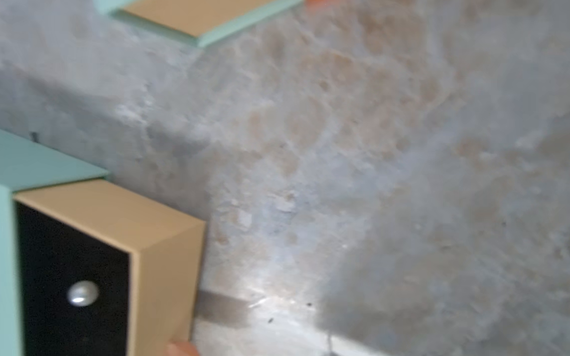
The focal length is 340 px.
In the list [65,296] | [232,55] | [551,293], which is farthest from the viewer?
[65,296]

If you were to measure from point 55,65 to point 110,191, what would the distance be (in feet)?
0.169

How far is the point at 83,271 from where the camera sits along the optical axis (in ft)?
0.412

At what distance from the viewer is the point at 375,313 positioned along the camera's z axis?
0.333 feet

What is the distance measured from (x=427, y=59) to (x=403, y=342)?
78 mm

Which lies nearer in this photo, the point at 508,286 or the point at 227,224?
the point at 508,286

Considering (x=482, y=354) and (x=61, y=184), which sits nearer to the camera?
(x=482, y=354)

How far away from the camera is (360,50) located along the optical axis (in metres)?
0.094

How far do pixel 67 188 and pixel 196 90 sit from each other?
5.3 cm

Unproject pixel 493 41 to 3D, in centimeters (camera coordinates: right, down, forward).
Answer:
(5.1, -3.1, 8.2)

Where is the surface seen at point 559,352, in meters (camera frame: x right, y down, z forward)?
(0.076, 0.045, 0.083)

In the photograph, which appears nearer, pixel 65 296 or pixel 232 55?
pixel 232 55

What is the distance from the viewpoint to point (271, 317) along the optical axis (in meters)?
0.116

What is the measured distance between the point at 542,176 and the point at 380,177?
1.60 inches

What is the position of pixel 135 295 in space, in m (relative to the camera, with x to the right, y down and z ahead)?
(-0.041, 0.031, 0.094)

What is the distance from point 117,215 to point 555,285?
0.419 feet

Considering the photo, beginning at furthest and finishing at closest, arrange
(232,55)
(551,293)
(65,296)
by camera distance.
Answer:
(65,296)
(232,55)
(551,293)

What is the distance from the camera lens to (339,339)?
0.107 metres

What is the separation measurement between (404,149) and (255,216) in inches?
2.04

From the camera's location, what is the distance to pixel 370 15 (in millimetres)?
92

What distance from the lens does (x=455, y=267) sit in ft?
0.297

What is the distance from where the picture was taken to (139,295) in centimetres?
9.6

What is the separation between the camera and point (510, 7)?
8.0 centimetres
